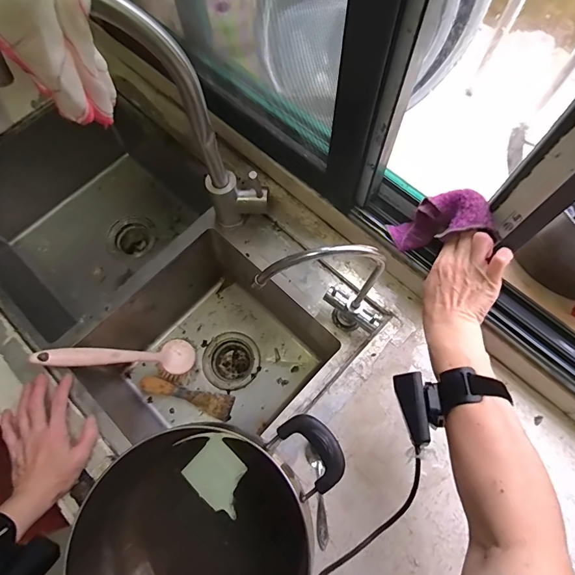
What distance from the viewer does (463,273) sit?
42.0 cm

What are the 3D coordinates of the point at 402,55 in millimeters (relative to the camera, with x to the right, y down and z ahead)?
(102, -206, 337)

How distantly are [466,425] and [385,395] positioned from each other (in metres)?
0.202

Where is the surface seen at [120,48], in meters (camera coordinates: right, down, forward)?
(-0.319, -0.457, 0.725)

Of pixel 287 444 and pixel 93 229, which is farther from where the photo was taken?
pixel 93 229

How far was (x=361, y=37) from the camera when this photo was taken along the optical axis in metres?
0.328

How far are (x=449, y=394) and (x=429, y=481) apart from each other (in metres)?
0.202

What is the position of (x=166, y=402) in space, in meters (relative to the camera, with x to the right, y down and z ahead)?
(-0.223, 0.212, 0.699)

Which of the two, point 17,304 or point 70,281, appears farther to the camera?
point 70,281

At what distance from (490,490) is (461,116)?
2.262 feet

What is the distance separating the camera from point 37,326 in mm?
579

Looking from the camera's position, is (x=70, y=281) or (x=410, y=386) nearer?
(x=410, y=386)

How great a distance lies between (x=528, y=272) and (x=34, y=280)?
0.741 m

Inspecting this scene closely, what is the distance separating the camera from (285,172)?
0.609 metres

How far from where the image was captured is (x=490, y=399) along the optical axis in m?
0.342

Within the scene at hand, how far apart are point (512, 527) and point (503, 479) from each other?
1.31 inches

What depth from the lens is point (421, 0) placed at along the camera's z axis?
29.5cm

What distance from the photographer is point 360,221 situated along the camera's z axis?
1.850ft

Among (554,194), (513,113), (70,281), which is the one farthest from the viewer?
(70,281)

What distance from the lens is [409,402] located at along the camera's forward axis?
1.271 feet

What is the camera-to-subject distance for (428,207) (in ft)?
1.583

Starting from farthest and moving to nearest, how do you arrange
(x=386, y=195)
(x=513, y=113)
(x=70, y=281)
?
(x=70, y=281) > (x=513, y=113) > (x=386, y=195)

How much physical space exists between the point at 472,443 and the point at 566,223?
327 millimetres
